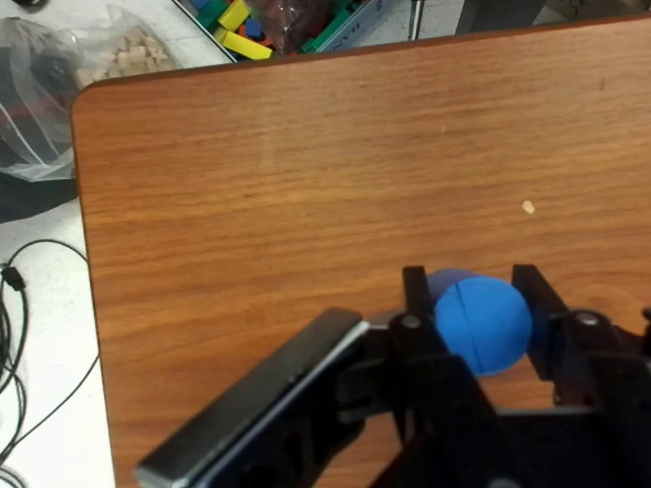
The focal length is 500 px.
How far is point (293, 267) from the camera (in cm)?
22.3
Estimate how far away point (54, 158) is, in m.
0.855
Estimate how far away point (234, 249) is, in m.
0.223
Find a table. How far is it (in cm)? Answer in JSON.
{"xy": [298, 169], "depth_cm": 22.0}
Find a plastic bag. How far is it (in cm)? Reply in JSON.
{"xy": [33, 102], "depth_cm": 83.0}
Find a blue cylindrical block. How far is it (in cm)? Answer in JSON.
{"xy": [484, 325], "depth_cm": 14.3}
